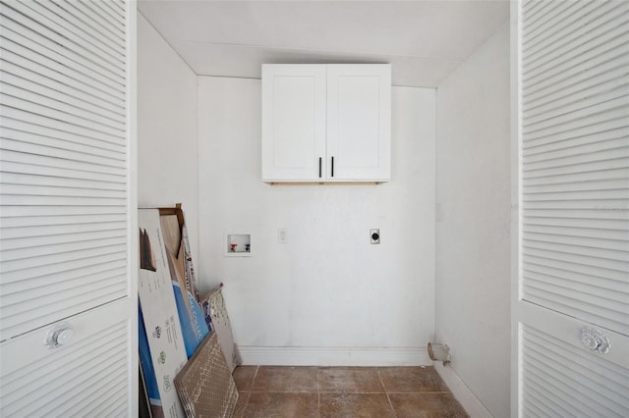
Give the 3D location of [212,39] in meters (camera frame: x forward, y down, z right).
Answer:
(1.76, -1.15, -0.69)

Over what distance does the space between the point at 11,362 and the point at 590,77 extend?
5.77ft

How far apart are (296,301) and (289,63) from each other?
6.62 ft

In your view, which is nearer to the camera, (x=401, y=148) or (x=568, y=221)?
(x=568, y=221)

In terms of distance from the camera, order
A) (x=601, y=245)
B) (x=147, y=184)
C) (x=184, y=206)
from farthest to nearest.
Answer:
(x=184, y=206)
(x=147, y=184)
(x=601, y=245)

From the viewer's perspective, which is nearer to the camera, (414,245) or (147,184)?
(147,184)

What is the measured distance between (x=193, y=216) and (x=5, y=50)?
5.40ft

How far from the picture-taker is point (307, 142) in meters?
1.96

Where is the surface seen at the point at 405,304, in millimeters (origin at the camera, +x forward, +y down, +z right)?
(2371, 875, 830)

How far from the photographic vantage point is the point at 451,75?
2.12 metres

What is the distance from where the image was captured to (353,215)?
236 centimetres

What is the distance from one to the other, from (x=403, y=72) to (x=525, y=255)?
5.70 feet

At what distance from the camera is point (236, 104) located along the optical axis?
2.31m

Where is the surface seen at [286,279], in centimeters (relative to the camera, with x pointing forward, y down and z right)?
(235, 64, -25)

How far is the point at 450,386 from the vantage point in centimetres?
203

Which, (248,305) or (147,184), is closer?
(147,184)

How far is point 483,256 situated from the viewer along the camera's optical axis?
172 centimetres

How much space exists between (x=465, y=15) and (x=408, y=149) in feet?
3.45

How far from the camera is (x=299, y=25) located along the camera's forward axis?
1610 millimetres

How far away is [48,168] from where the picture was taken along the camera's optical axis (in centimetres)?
72

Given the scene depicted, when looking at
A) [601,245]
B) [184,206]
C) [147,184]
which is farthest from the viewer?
[184,206]

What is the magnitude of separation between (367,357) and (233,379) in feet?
3.76

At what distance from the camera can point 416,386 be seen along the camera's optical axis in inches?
81.8
